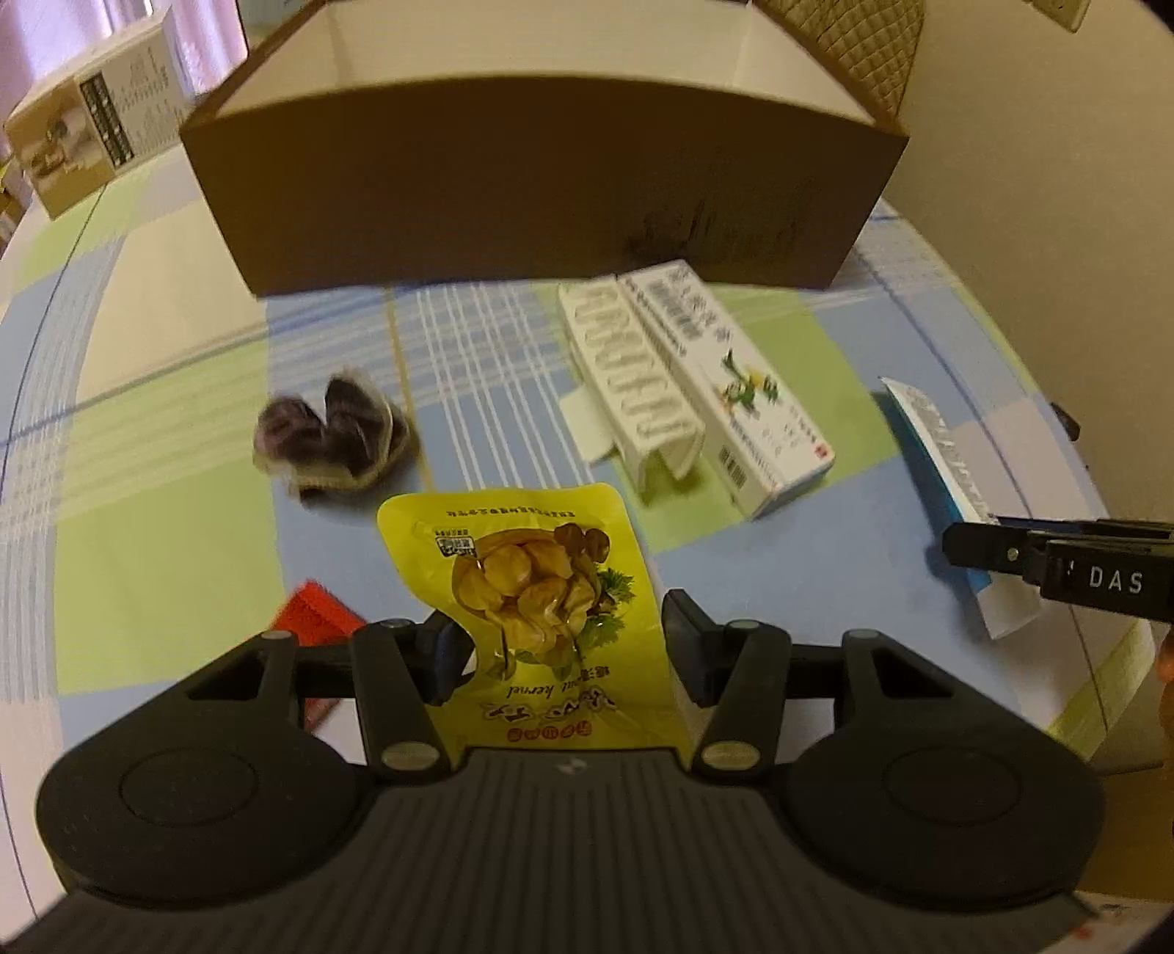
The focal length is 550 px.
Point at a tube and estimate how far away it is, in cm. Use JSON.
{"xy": [954, 470], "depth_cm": 21.1}
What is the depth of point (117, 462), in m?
0.218
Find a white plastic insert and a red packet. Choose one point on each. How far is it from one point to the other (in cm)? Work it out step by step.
White plastic insert: pixel (632, 382), depth ≈ 20.2 cm
Red packet: pixel (316, 617), depth ≈ 18.8 cm
Difference in the image plane ≈ 14.9 cm
Depth difference = 20.2 - 18.8 = 1.4 cm
Straight-line distance = √(difference in the image plane² + depth difference²) = √(14.9² + 1.4²) = 15.0 cm
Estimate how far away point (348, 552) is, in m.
0.209
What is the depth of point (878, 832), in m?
0.042
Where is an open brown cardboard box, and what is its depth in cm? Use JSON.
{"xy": [544, 191], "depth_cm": 22.8}
